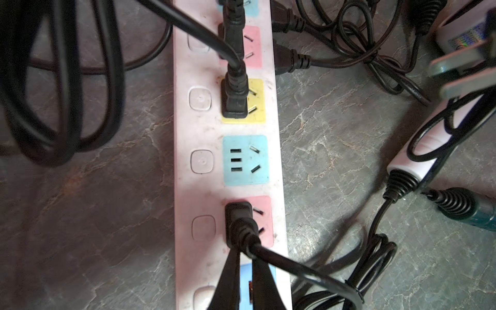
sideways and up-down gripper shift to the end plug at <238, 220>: Left: 0.2 inches / up: 0.2 inches
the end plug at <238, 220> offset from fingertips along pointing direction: 0.6 inches
